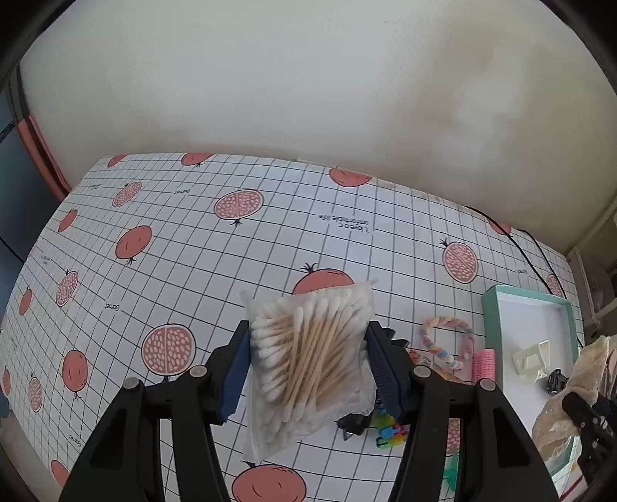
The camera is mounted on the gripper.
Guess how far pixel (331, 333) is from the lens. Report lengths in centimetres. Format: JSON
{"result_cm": 11.0}

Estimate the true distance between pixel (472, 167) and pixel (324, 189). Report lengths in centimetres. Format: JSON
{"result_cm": 29.4}

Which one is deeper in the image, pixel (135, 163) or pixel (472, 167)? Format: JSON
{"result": "pixel (135, 163)"}

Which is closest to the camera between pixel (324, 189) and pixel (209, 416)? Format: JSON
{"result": "pixel (209, 416)"}

